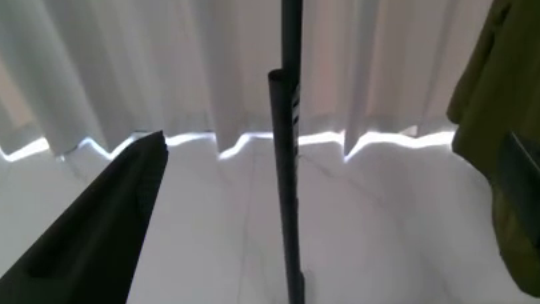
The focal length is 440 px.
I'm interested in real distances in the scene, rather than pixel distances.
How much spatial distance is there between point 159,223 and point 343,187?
560 millimetres

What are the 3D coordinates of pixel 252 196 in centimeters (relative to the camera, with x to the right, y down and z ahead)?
(-5.0, 13.7, 133.1)

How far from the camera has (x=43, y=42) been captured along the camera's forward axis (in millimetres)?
1236

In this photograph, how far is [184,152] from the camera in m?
1.476

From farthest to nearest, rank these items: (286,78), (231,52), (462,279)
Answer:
(231,52)
(462,279)
(286,78)

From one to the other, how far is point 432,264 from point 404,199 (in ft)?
0.749

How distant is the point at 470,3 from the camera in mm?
1099

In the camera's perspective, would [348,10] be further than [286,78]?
Yes

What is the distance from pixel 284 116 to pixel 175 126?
103.6cm

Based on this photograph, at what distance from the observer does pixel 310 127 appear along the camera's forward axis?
4.705 feet

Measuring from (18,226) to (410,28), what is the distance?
1.259 m

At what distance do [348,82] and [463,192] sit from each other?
0.487 m

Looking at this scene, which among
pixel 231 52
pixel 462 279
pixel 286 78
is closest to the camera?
pixel 286 78

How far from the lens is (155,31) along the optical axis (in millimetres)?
1222

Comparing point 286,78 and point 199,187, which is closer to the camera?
point 286,78

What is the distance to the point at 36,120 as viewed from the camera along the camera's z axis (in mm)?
1391

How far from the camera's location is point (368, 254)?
1157mm

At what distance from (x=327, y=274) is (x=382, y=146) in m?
0.526

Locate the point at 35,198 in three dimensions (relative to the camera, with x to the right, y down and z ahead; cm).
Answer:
(-72.3, 14.3, 137.5)

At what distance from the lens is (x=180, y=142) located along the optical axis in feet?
4.915

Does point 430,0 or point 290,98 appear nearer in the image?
point 290,98

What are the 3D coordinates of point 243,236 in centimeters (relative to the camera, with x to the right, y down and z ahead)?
(-7.2, 23.9, 122.6)

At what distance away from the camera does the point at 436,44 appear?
47.17 inches
